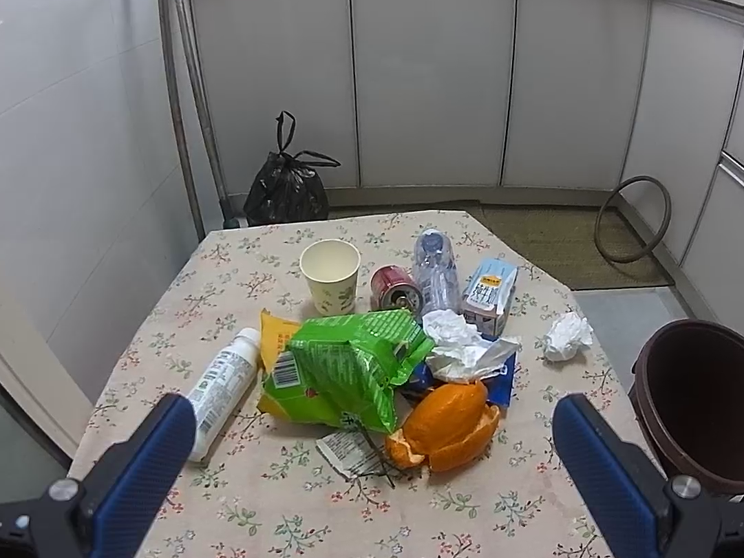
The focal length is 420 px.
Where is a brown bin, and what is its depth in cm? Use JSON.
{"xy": [711, 401], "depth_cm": 47.2}
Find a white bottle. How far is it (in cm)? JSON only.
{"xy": [222, 380], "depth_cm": 40.9}
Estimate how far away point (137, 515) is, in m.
0.071
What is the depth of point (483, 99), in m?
0.991
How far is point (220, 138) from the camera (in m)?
1.058
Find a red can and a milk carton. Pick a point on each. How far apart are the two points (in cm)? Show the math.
Red can: pixel (394, 289), depth: about 46.9 cm
Milk carton: pixel (491, 294), depth: about 51.7 cm
Gap in the image plane: about 12.4 cm
Depth gap = 51.7 - 46.9 = 4.8 cm
Distance = sqrt(gap in the image plane^2 + depth gap^2) = sqrt(12.4^2 + 4.8^2) = 13.3 cm
